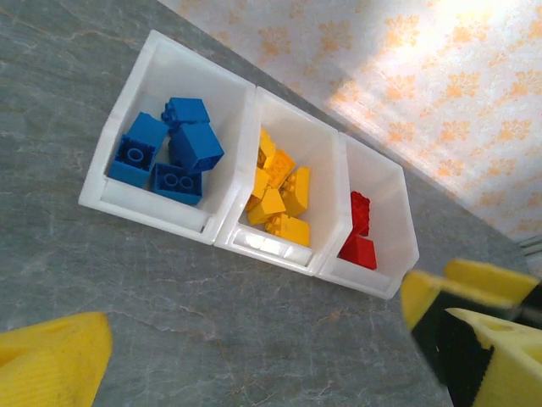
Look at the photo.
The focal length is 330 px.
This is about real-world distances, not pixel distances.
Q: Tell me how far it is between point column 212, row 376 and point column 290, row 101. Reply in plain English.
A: Straight-line distance, point column 212, row 376 to point column 290, row 101: 41.4 centimetres.
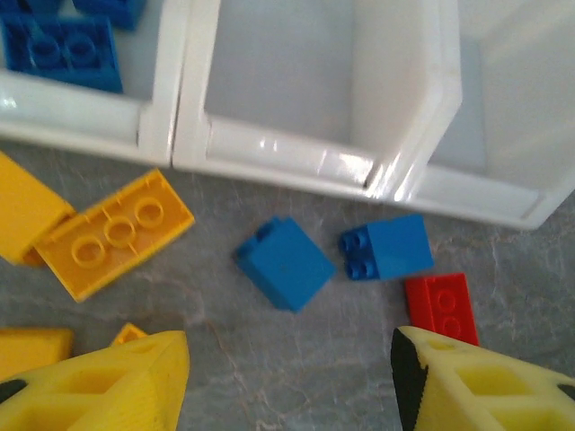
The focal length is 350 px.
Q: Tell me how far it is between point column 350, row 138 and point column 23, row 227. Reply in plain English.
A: Straight-line distance, point column 350, row 138 to point column 23, row 227: 18.9 centimetres.
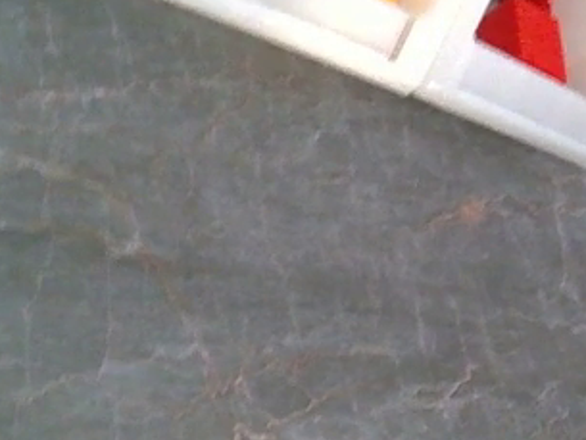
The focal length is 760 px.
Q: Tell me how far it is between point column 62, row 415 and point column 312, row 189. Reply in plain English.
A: Straight-line distance, point column 62, row 415 to point column 312, row 189: 12.2 centimetres.
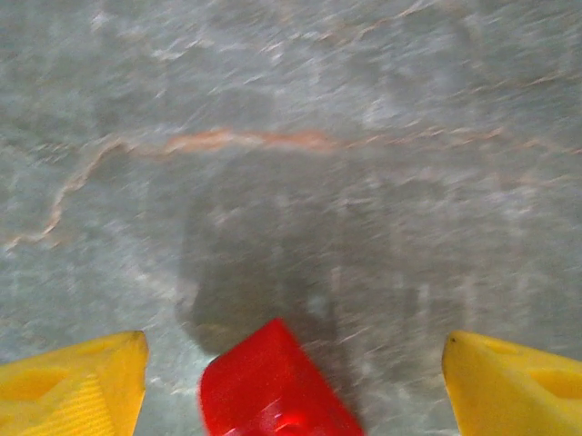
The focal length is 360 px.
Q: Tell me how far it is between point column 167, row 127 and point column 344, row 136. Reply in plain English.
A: Straight-line distance, point column 167, row 127 to point column 344, row 136: 5.8 centimetres.
